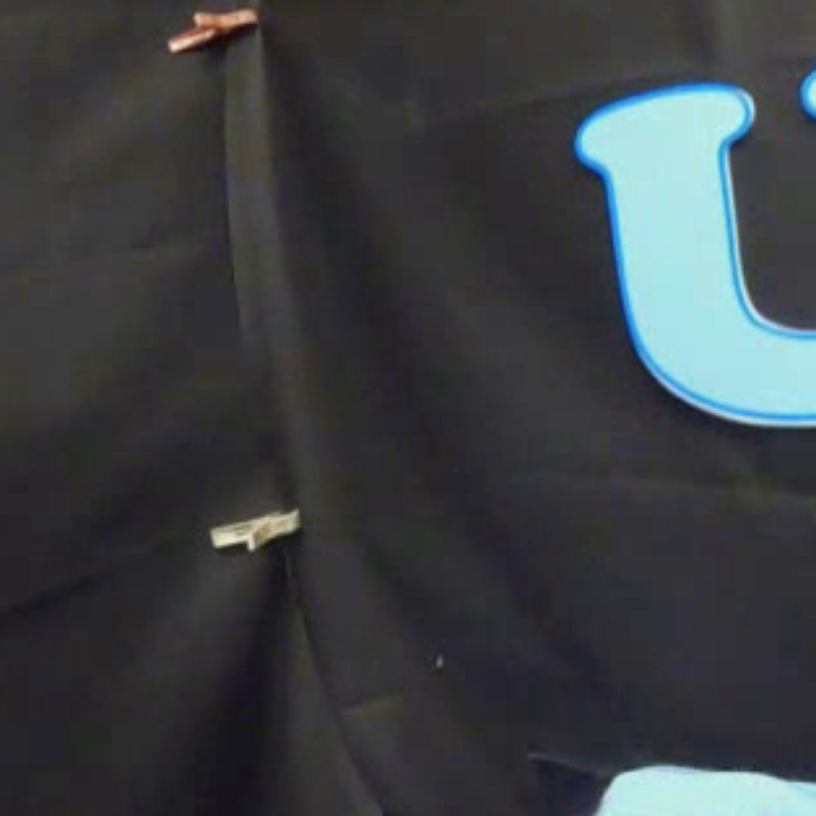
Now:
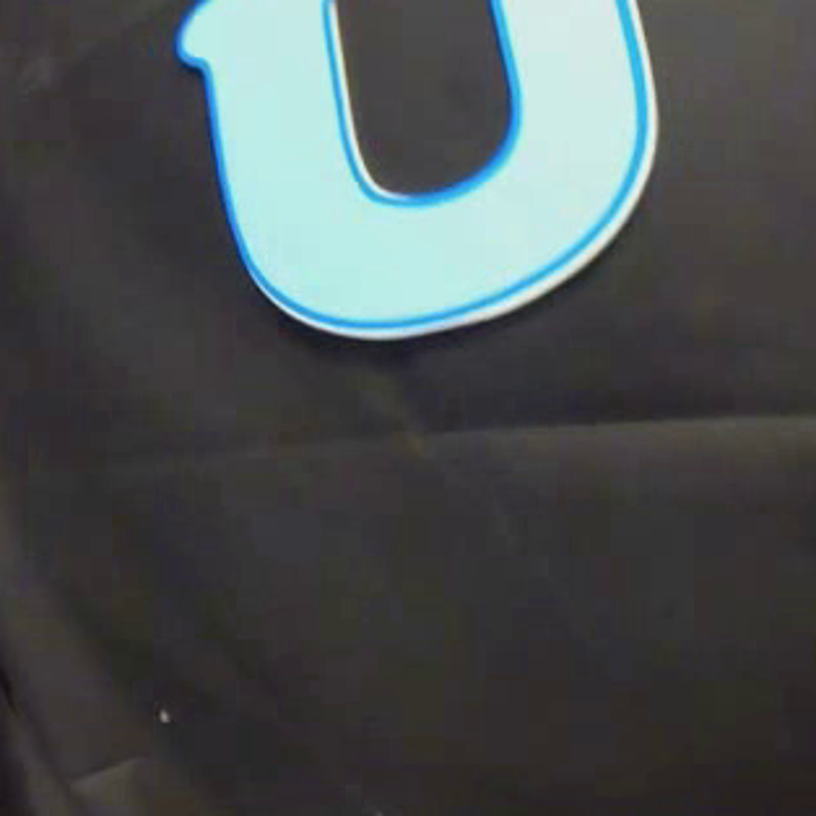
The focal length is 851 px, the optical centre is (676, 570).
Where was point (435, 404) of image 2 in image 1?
[774, 471]
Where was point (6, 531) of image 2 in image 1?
[328, 495]
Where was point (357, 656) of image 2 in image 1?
[667, 638]
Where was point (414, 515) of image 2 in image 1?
[743, 547]
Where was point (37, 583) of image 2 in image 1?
[350, 542]
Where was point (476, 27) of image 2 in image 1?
out of view
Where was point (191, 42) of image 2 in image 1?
[589, 146]
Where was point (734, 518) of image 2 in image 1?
out of view
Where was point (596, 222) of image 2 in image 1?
out of view
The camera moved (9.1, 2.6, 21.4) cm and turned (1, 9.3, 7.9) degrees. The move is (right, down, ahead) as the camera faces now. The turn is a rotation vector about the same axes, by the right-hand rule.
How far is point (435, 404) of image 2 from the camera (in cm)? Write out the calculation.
Match in image 1: (774, 471)
Lens distortion: too large to triangulate
Depth ≈ 43.9 cm
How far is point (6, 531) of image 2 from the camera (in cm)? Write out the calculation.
Match in image 1: (328, 495)
Lens distortion: too large to triangulate
Depth ≈ 62.5 cm
